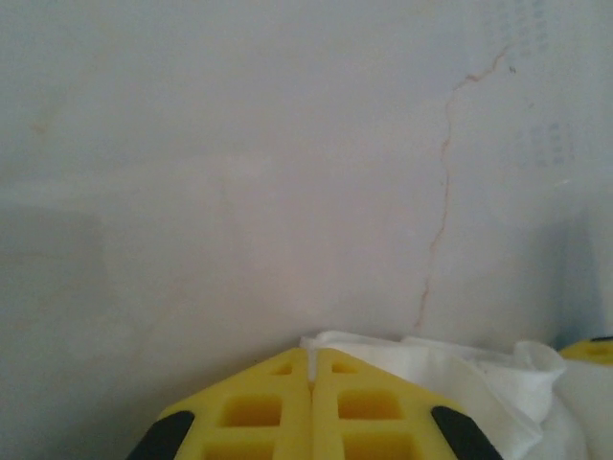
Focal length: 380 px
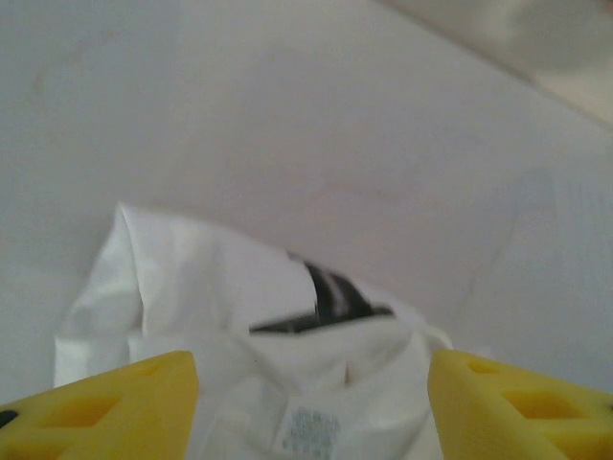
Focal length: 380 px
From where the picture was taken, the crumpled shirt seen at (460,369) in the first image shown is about 4.7 inches away.
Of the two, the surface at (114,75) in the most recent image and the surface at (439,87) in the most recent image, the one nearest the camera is the surface at (114,75) in the most recent image.
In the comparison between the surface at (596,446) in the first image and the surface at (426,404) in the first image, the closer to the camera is the surface at (426,404) in the first image.
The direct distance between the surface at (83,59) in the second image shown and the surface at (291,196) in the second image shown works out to 7.1 inches.
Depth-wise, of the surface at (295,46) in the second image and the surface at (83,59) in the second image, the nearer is the surface at (83,59) in the second image.
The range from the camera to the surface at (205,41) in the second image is 12.7 inches.
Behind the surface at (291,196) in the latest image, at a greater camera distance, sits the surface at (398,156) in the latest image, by 2.8 inches.
